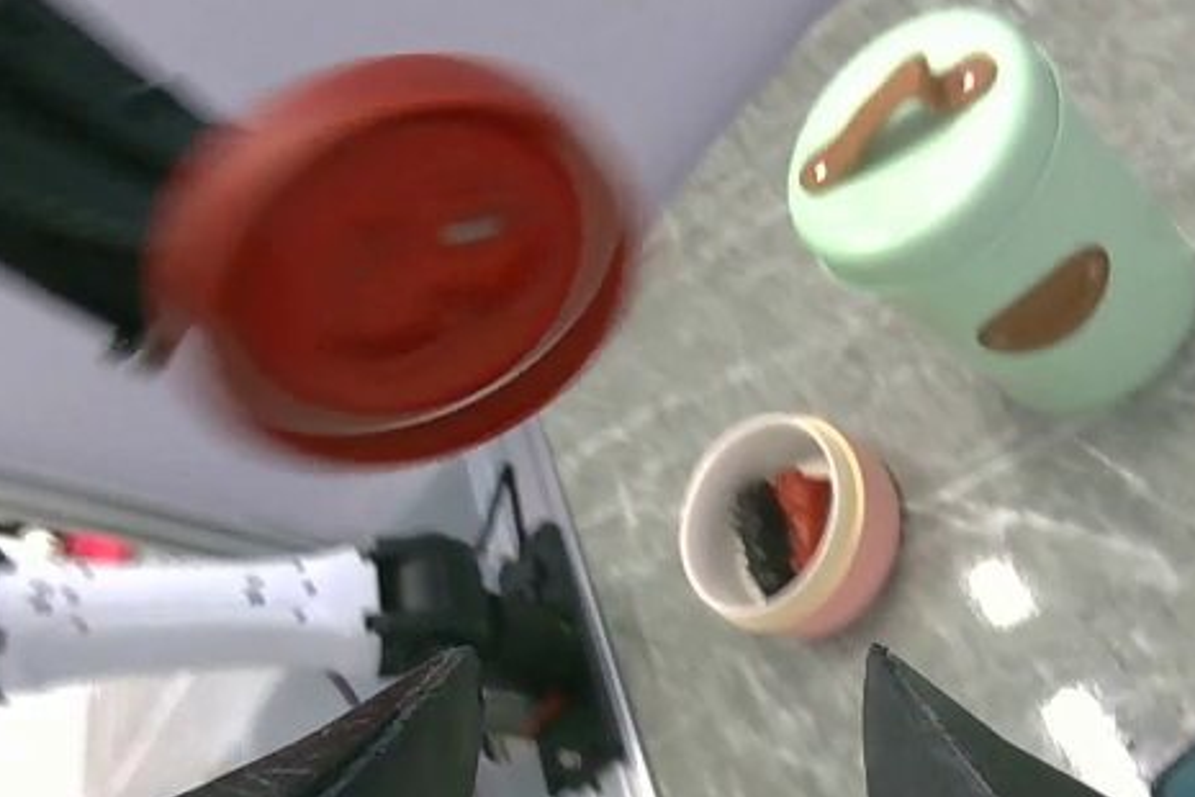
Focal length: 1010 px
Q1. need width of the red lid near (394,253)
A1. I'd say 9.7 cm.

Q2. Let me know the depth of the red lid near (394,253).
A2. About 23.6 cm from the camera.

